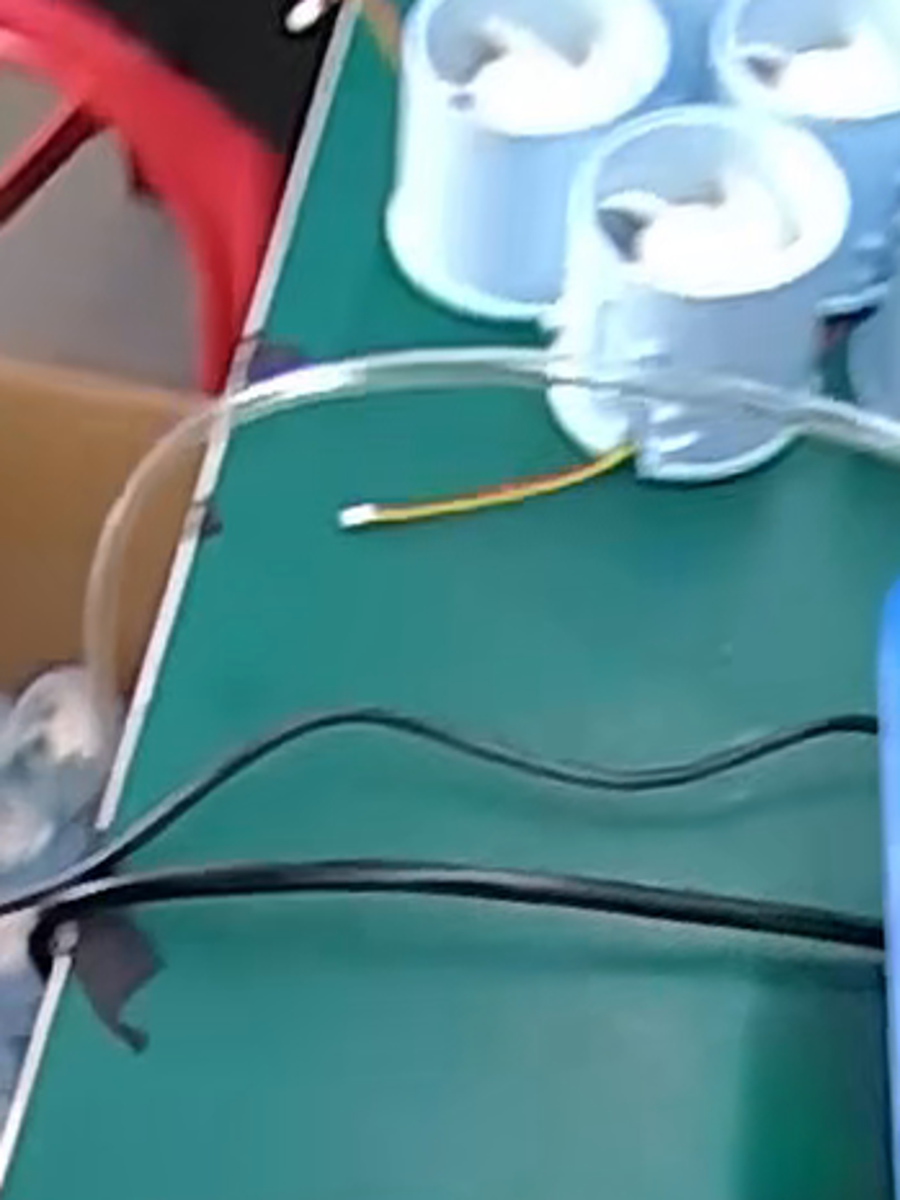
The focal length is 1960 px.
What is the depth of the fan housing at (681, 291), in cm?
40.0
